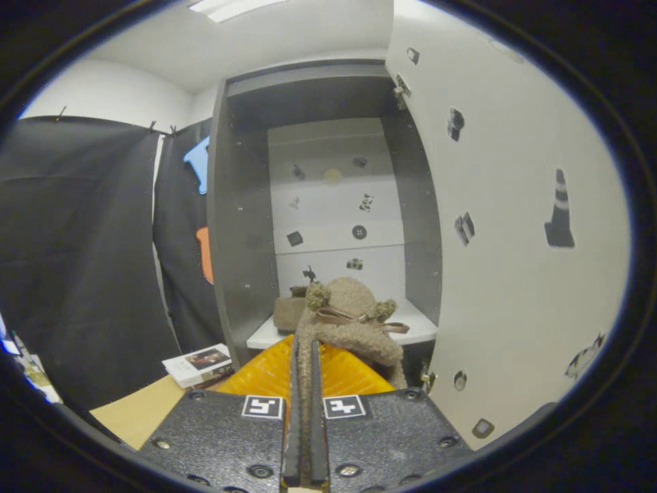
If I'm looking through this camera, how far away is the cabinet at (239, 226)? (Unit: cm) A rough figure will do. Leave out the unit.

38

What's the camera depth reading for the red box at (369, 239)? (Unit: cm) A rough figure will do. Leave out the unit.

Not visible

